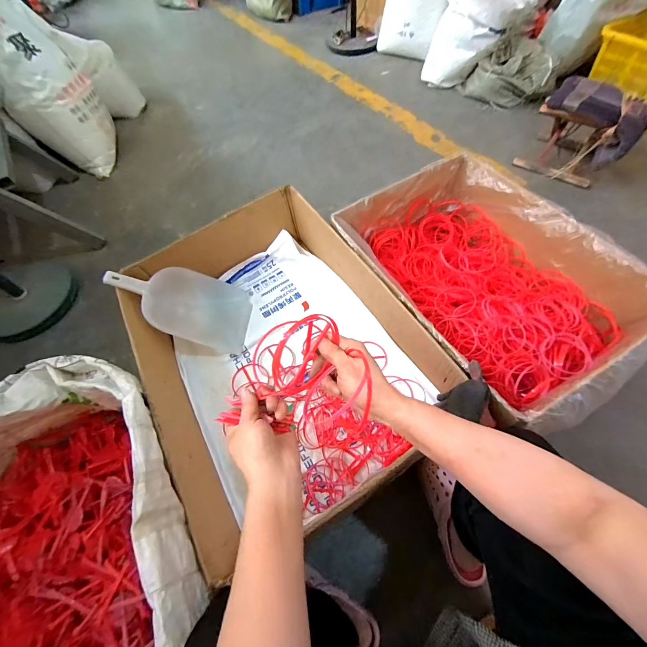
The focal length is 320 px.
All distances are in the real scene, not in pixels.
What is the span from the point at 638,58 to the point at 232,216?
168.4 centimetres

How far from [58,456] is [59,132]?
129.6 centimetres

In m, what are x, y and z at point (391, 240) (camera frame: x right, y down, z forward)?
(0.179, -0.220, 0.857)

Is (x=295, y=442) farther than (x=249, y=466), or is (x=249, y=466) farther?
(x=295, y=442)

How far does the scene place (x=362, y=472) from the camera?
0.632 metres

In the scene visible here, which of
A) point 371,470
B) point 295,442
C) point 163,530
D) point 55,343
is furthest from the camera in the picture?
point 55,343

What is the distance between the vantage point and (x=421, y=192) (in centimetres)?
84.9

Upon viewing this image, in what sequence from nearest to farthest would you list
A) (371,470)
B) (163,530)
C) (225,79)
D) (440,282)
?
1. (163,530)
2. (371,470)
3. (440,282)
4. (225,79)

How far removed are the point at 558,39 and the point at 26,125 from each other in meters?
2.187

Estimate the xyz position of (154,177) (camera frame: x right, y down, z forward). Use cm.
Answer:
(-73.0, -63.2, 139.4)

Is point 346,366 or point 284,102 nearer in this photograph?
point 346,366

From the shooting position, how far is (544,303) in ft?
2.403

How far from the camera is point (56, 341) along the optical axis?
983 mm

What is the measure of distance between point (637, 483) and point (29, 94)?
2.202 meters

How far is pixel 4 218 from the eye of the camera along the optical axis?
48.47 inches

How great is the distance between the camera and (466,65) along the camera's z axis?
1.488 m

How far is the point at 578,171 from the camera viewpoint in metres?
1.206

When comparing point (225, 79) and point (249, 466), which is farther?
point (225, 79)

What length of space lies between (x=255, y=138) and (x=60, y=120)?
2.457 ft

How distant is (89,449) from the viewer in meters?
0.674

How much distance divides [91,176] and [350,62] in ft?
4.801

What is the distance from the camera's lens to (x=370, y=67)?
1.766 m

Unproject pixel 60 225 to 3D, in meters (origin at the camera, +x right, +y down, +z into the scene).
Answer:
(-0.880, -0.329, 1.082)
